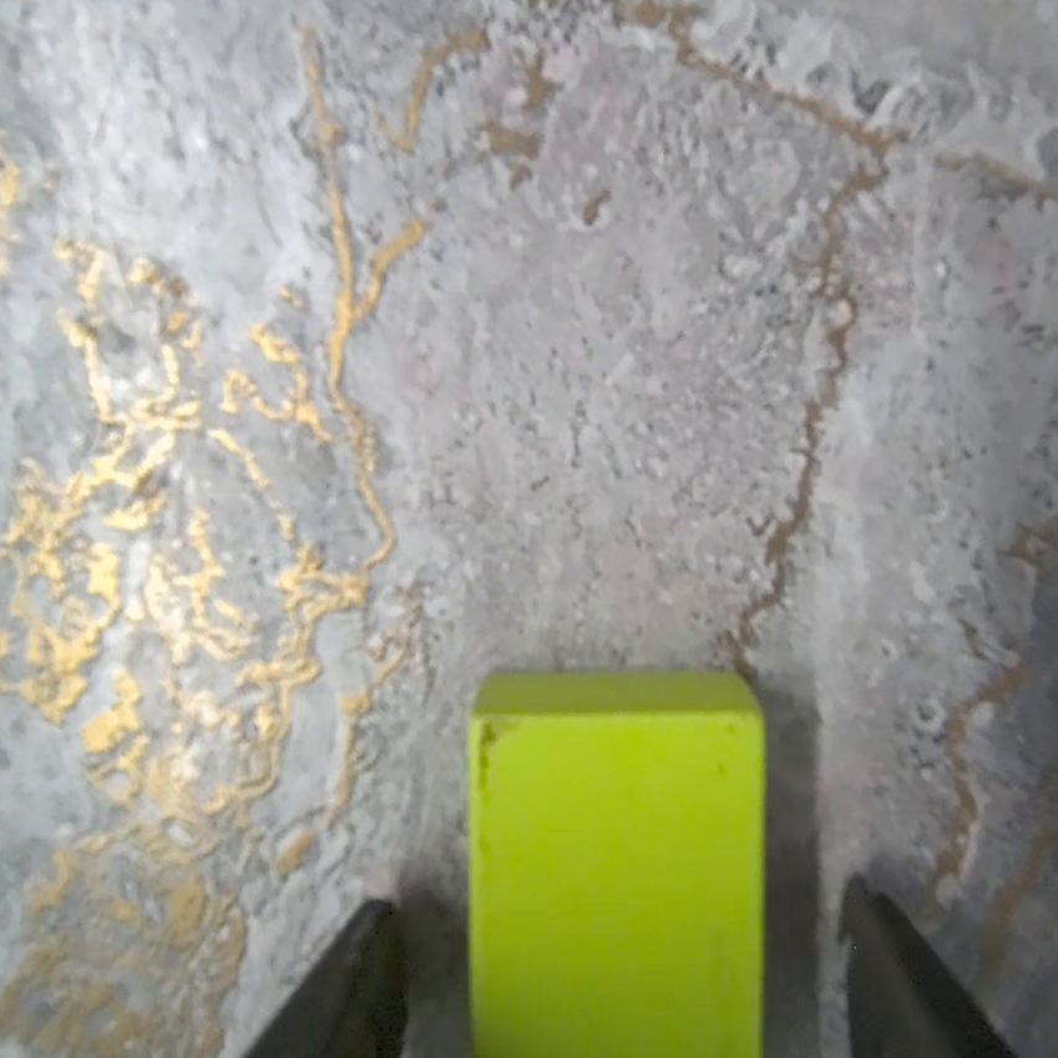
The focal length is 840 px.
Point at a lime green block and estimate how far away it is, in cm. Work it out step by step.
Pixel: (612, 765)
Edges: (470, 954), (762, 954)
Size in pixels = 762 - 470 = 292 px
Actual size ~ 2.9 cm
Distance from the camera = focal length * actual size / size in pixels = 840 * 2.9 / 292 = 8.3 cm
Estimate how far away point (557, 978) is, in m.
0.082
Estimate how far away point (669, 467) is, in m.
0.095
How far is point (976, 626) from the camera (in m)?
0.097
